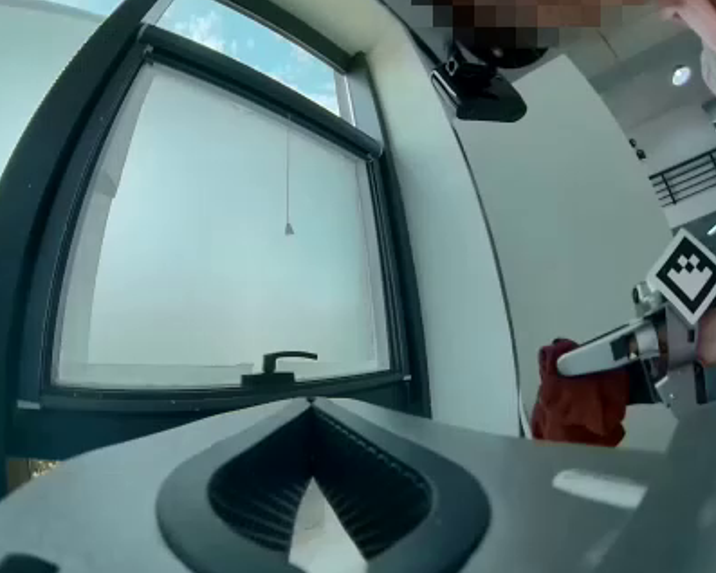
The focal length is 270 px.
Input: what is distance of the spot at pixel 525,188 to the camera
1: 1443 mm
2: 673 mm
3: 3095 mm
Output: 2: 673 mm
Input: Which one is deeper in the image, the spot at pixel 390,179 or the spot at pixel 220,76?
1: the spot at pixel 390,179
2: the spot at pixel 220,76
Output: 1: the spot at pixel 390,179
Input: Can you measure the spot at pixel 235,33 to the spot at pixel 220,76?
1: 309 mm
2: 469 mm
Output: 2: 469 mm
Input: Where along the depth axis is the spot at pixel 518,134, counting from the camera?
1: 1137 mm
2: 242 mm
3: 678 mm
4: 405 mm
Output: 3: 678 mm
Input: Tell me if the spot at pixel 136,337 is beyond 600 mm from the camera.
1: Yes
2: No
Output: 2: No
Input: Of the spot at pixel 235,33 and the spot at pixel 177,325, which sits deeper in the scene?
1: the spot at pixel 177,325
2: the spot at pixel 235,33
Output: 2: the spot at pixel 235,33
